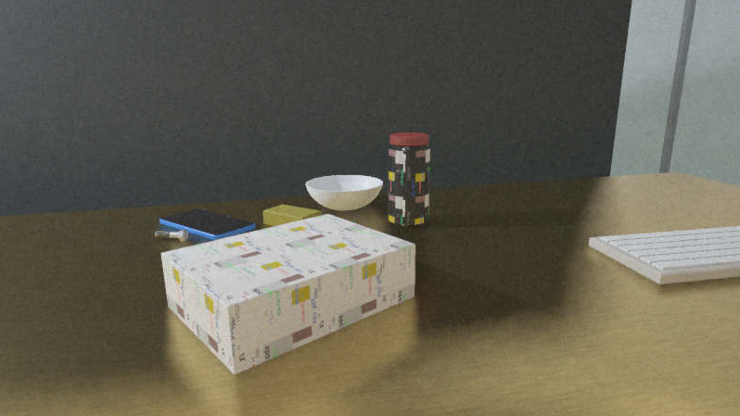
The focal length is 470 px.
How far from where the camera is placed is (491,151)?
1270mm

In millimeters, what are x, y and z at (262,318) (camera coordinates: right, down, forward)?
(-87, 90, 382)

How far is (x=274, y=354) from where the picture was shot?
39.6cm

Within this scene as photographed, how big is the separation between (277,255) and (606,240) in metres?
0.439

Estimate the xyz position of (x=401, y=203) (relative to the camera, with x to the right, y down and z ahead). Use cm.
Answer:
(5.0, -0.7, 72.6)

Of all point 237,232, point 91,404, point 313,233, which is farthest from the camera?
point 237,232

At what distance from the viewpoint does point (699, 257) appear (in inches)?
22.04

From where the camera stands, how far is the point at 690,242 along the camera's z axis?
0.610 meters

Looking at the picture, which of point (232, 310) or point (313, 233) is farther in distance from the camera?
point (313, 233)

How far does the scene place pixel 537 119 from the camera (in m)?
1.277

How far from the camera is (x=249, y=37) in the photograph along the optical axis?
3.477 ft

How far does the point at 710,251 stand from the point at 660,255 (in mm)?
70

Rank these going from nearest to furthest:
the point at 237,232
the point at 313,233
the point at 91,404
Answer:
1. the point at 91,404
2. the point at 313,233
3. the point at 237,232

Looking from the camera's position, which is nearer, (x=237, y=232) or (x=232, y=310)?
(x=232, y=310)

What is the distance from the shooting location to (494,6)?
46.02 inches

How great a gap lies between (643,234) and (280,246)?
49.5 centimetres

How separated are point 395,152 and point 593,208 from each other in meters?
0.391

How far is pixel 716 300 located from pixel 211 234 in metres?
0.634

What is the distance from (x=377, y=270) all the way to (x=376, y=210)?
0.380m

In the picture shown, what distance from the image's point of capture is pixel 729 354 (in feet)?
1.291

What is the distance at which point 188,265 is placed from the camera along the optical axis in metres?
0.439

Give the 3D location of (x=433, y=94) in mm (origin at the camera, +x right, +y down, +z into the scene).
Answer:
(162, -292, 1191)
